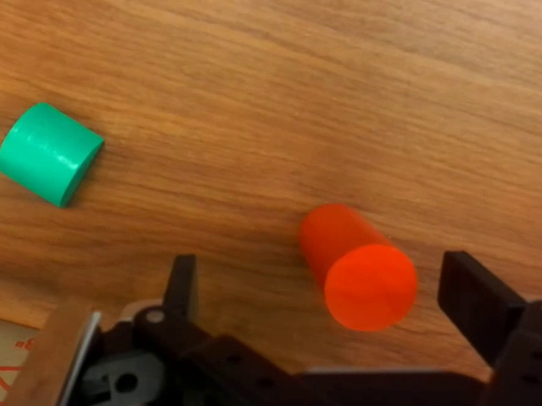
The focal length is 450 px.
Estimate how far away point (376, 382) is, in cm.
9.3
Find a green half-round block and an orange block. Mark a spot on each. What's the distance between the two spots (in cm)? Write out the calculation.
Green half-round block: pixel (49, 147), depth ≈ 18.0 cm
Orange block: pixel (363, 269), depth ≈ 14.9 cm
Offset in the image plane ≈ 12.6 cm
Depth offset = 18.0 − 14.9 = 3.1 cm
Straight-line distance = √(offset in the image plane² + depth offset²) = √(12.6² + 3.1²) = 13.0 cm
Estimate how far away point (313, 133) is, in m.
0.198
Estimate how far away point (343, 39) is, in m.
0.190
